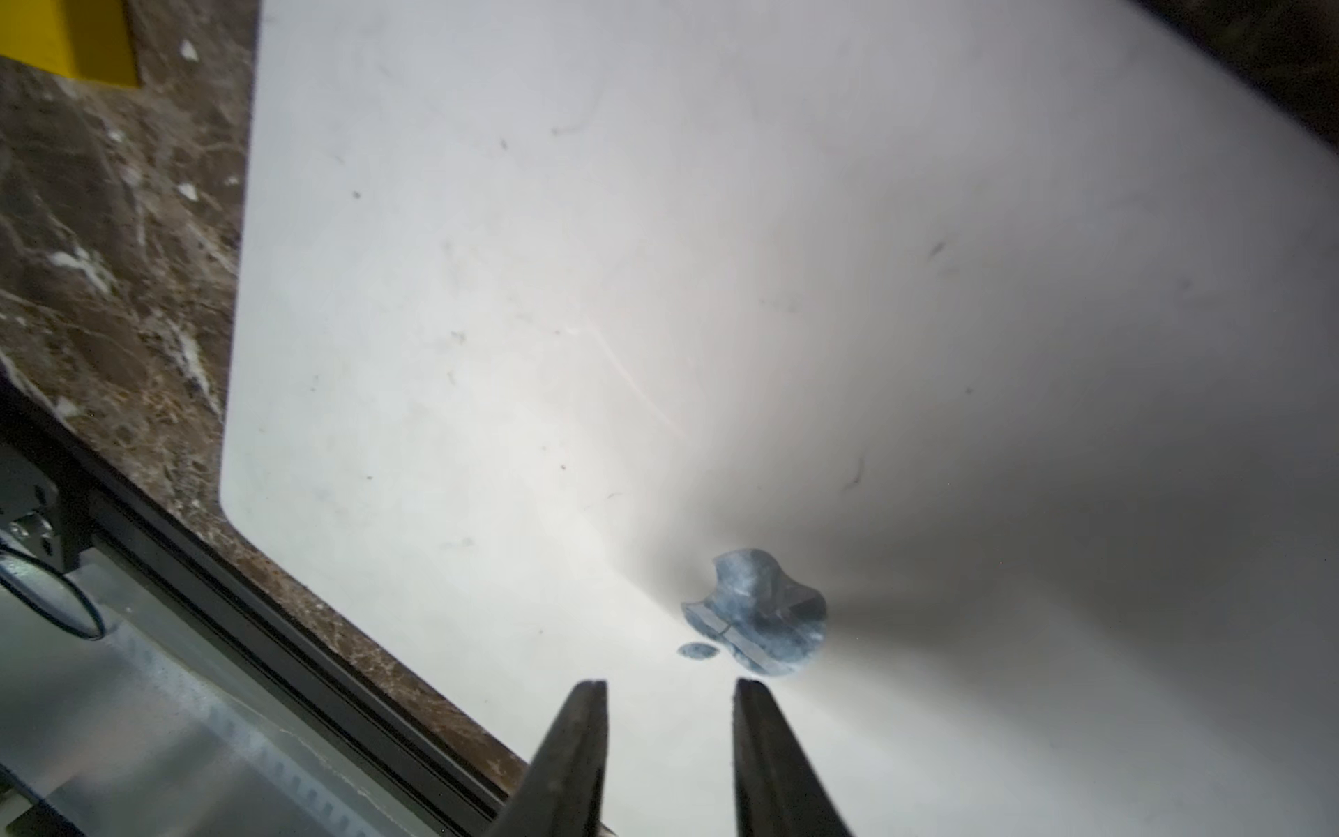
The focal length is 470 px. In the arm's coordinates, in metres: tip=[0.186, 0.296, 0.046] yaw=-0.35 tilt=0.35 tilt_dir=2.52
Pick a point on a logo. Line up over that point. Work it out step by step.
Logo: pixel (761, 608)
Where the gripper would land: (698, 614)
Error right in the image ≈ 0.016 m
Error up in the image ≈ 0.007 m
Image right, in the arm's axes = (cos(yaw), sin(yaw)) = (cos(-0.35), sin(-0.35)) = (0.939, -0.343)
Image up, in the arm's axes = (-sin(yaw), cos(yaw)) = (0.343, 0.939)
Move = error right * image right + error up * image up = 0.016 * (0.939, -0.343) + 0.007 * (0.343, 0.939) = (0.017, 0.001) m
Goal = tip + move = (0.186, 0.296) + (0.017, 0.001) = (0.203, 0.297) m
Length of the move = sqrt(0.017^2 + 0.001^2) = 0.017 m
Lined up to begin with (within 0.02 m)? 0.017 < 0.02, so yes
